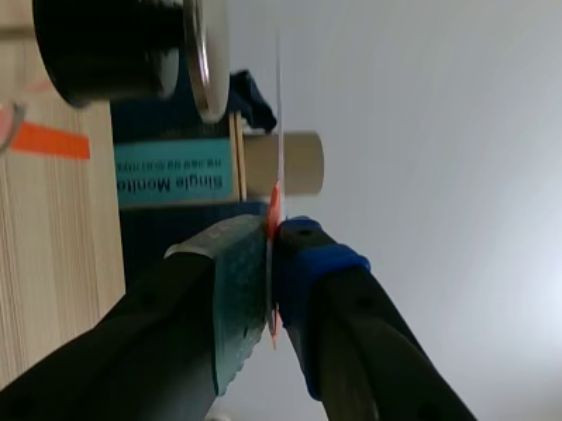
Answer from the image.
> Distance from camera to the spot at (434, 88) minus distance to the metal cap at (203, 23): what is it (metres)? Answer in a sentence.
From the viewpoint, the spot at (434, 88) is farther than the metal cap at (203, 23) by approximately 0.932 metres.
> Please tell me whether the spot at (475, 231) or the spot at (268, 372) is farther from the camera. Answer in a sentence.
Of the spot at (475, 231) and the spot at (268, 372), the more distant from the viewpoint is the spot at (268, 372).
> How much deeper does the spot at (400, 238) sit in the image than the spot at (475, 78) (metres)? Answer in a sentence.
Depth-wise, the spot at (400, 238) exceeds the spot at (475, 78) by 0.375 metres.
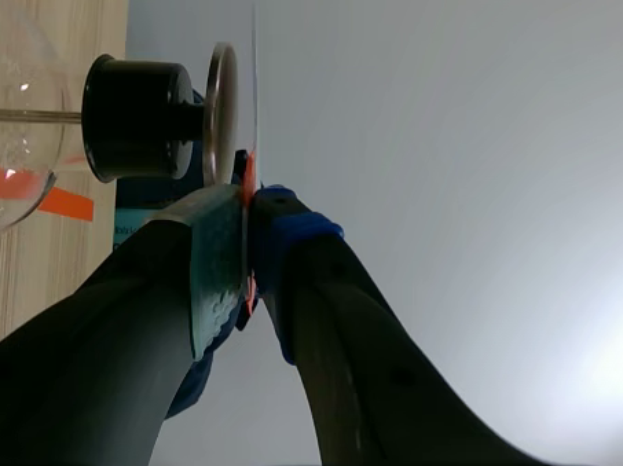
> Distance from camera to the paddle at (256, 72) minus distance to the metal cap at (223, 113): what is it (metres)? Answer in a sentence.
From the viewpoint, the paddle at (256, 72) is farther than the metal cap at (223, 113) by approximately 0.805 metres.
> Please tell me whether the spot at (512, 333) or the spot at (197, 43) is farther from the camera. Answer in a sentence.
Of the spot at (512, 333) and the spot at (197, 43), the more distant from the viewpoint is the spot at (512, 333).
> How much deeper does the spot at (387, 96) sit in the image than the spot at (136, 201) (metres)? Answer in a sentence.
Depth-wise, the spot at (387, 96) exceeds the spot at (136, 201) by 0.386 metres.
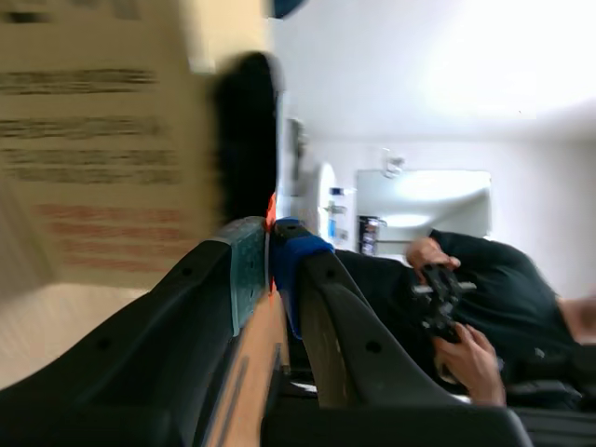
> Distance from camera to the spot at (127, 14) minus distance to the spot at (82, 347): what is it (metres)? Answer in a sentence.
From the viewpoint, the spot at (127, 14) is farther than the spot at (82, 347) by approximately 0.043 metres.
> Please tell me whether the spot at (359, 59) or the spot at (410, 182) is farther from the camera. Answer in a sentence.
Of the spot at (359, 59) and the spot at (410, 182), the more distant from the viewpoint is the spot at (410, 182).
> How much deeper does the spot at (67, 269) sit in the image than the spot at (375, 354) (metres)? Answer in a sentence.
Depth-wise, the spot at (67, 269) exceeds the spot at (375, 354) by 0.114 metres.
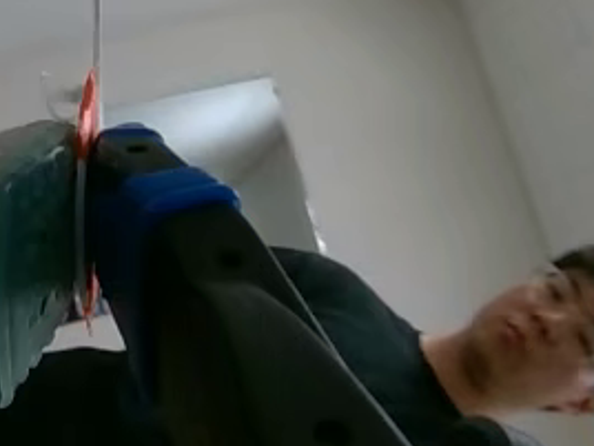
> Distance from camera to the person at (552, 336) minus distance to the spot at (185, 393): what is it (metres)? Answer in a sentence.
From the viewpoint, the person at (552, 336) is farther than the spot at (185, 393) by approximately 0.918 metres.
